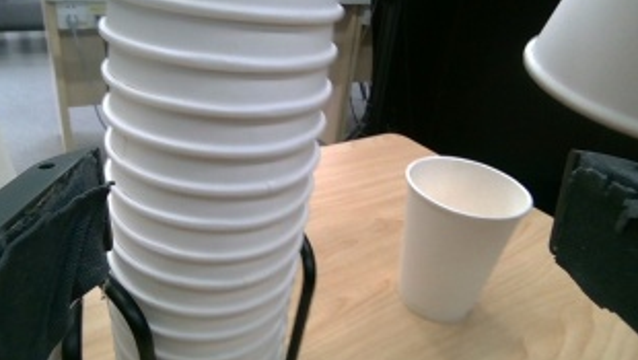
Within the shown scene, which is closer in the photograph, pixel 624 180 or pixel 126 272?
pixel 624 180

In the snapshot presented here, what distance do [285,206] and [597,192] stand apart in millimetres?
107

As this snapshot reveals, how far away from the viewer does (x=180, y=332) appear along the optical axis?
7.05 inches

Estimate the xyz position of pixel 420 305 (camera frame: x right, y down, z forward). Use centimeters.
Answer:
(7.9, 9.8, 36.4)

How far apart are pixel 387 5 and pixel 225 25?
158.8 centimetres

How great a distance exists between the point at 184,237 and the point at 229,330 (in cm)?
5.0

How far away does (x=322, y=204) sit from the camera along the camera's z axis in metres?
0.497

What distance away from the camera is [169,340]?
0.182 m

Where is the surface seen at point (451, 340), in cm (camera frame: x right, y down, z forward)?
(9.9, 12.0, 35.1)

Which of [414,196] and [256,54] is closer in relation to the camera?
[256,54]

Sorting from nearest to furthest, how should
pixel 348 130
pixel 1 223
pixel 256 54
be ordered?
1. pixel 1 223
2. pixel 256 54
3. pixel 348 130

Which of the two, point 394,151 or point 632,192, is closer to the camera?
point 632,192

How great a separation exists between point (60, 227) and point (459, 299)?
33.0cm

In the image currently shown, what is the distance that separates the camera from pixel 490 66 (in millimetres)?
1367

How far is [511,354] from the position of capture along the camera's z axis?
1.139 feet

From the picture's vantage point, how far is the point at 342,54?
2017 mm

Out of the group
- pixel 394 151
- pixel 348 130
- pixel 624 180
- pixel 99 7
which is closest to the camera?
pixel 624 180

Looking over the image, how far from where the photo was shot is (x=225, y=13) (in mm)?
123

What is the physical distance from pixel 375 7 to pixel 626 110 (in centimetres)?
161.0

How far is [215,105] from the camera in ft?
0.446

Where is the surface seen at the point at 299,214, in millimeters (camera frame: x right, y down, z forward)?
(-9, 14, 188)

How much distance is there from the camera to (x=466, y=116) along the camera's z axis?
147.7 centimetres

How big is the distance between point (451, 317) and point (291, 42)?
0.964ft
